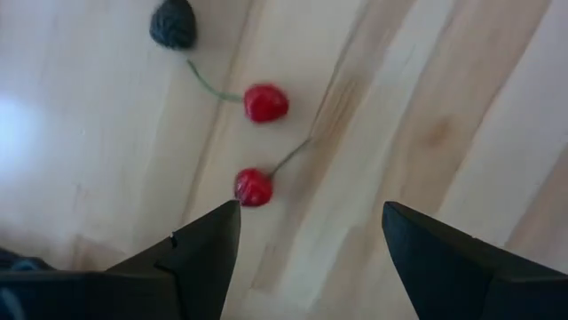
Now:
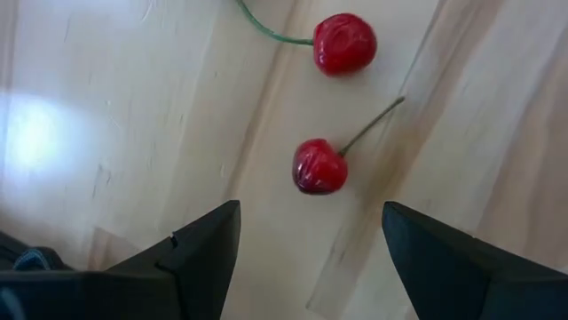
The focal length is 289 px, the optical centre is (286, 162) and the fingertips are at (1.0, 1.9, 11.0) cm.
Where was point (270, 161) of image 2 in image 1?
[217, 181]
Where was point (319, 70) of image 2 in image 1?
[249, 119]
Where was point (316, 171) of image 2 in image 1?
[249, 191]
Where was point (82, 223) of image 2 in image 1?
[65, 232]
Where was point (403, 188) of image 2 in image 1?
[315, 199]
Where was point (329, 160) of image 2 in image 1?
[259, 183]
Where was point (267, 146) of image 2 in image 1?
[215, 170]
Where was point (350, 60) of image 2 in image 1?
[270, 115]
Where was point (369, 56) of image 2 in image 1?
[284, 112]
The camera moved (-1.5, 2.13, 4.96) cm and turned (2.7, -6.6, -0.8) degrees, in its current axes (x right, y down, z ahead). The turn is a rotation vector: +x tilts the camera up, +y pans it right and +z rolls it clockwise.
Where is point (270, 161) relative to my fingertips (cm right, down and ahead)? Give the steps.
In image 1: (217, 181)
Lens distortion: small
With the camera's turn undone = (217, 181) rotated by (-2.7, 6.6, 0.8) degrees = (251, 193)
Shift in y = 193 − 161 = 32 px
Pixels from centre = 193 − 162 = 31 px
Depth = (focal length × move down − pixels from centre × move ahead) ÷ shift = (289 × 2.13 − 31 × 4.96) ÷ 32 = (615.57 − 153.76) ÷ 32 = 461.81 ÷ 32 = 14.4 cm
Right of the camera = (x − centre x) × depth ÷ focal length = (270 − 286) × 14.4 ÷ 289 = -0.8 cm
Down from the camera = (y − centre y) × depth ÷ focal length = (161 − 162) × 14.4 ÷ 289 = 0.0 cm
From the fingertips = (right, down, depth) − fingertips = (-0.8, 0.0, 14.4) − (1.0, 1.9, 11.0) = (-1.8, -1.9, 3.4) cm
Between the fingers? no
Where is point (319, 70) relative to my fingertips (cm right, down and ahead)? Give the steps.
In image 1: (249, 119)
Lens distortion: small
With the camera's turn undone = (249, 119) rotated by (-2.7, 6.6, 0.8) degrees = (283, 133)
Shift in y = 133 − 70 = 63 px
Pixels from centre = 133 − 162 = -29 px
Depth = (focal length × move down − pixels from centre × move ahead) ÷ shift = (289 × 2.13 − (-29) × 4.96) ÷ 63 = (615.57 − (-143.84)) ÷ 63 = 759.41 ÷ 63 = 12.1 cm
Right of the camera = (x − centre x) × depth ÷ focal length = (319 − 286) × 12.1 ÷ 289 = 1.4 cm
Down from the camera = (y − centre y) × depth ÷ focal length = (70 − 162) × 12.1 ÷ 289 = -3.9 cm
From the fingertips = (right, down, depth) − fingertips = (1.4, -3.9, 12.1) − (1.0, 1.9, 11.0) = (0.4, -5.8, 1.1) cm
Between the fingers? no
